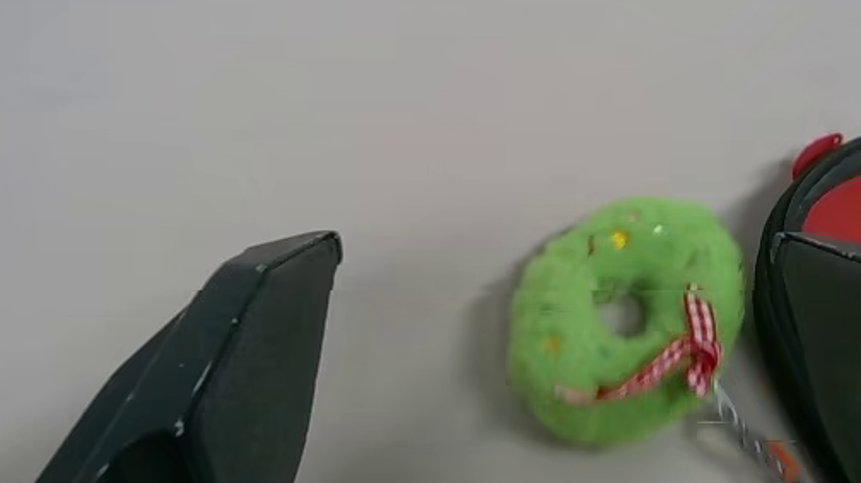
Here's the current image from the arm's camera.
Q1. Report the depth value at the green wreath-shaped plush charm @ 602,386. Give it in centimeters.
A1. About 16.1 centimeters from the camera.

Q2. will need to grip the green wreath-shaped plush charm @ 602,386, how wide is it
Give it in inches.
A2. Roughly 2.4 inches.

